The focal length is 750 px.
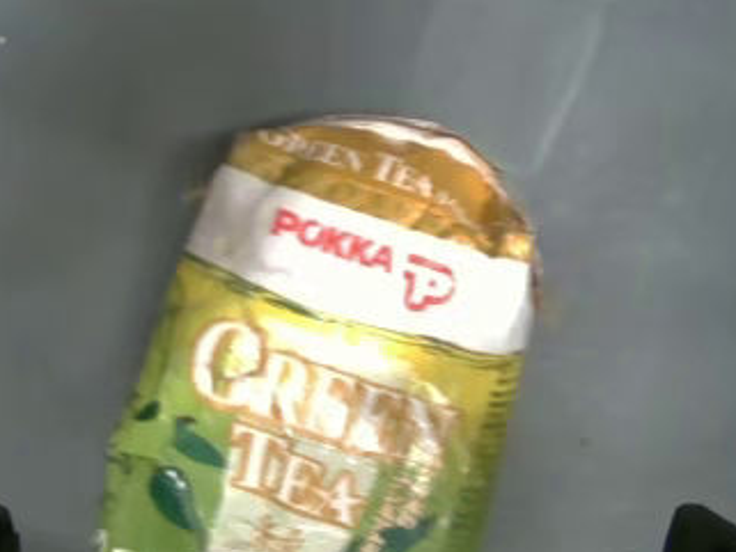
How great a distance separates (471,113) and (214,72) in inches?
2.14

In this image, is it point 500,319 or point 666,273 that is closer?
point 500,319

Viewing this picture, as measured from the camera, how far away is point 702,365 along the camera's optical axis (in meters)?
0.162

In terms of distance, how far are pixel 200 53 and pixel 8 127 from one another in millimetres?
45

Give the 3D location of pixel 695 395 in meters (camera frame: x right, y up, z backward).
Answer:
(0.070, -0.026, -0.163)

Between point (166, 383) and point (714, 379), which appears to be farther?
point (714, 379)

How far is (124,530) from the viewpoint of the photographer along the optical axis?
0.117 metres

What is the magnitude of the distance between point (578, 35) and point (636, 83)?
0.050ft

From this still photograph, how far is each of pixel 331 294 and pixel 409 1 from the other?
0.075 m

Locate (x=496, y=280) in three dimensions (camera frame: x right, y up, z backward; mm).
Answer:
(19, -1, -112)

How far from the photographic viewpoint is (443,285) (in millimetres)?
111

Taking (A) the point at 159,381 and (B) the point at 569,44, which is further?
(B) the point at 569,44

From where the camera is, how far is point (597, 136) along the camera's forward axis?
0.514 feet

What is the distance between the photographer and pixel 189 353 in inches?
4.54

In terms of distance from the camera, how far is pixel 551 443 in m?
0.164

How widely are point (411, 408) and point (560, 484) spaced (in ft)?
0.233

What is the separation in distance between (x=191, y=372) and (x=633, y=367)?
0.318 ft

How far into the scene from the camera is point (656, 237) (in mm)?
159

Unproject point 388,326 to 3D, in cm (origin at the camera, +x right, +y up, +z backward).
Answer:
(0.3, -0.7, -11.0)

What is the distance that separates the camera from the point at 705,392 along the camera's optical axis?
0.163 metres

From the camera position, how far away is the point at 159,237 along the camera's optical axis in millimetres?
159
